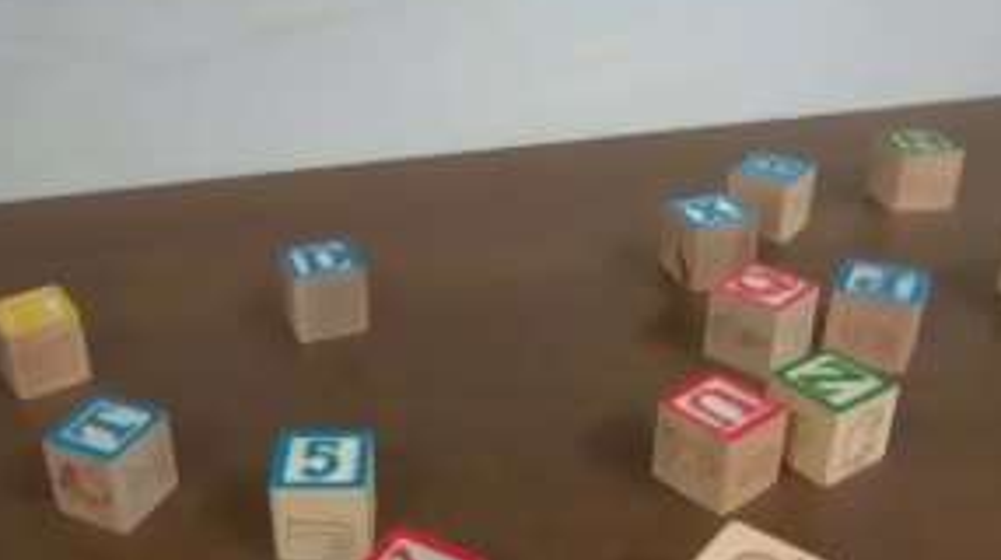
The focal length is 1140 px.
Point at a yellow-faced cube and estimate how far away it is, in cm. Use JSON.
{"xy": [36, 316], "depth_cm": 44.1}
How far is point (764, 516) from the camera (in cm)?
36.6
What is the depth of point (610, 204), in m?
0.567
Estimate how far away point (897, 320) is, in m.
0.420
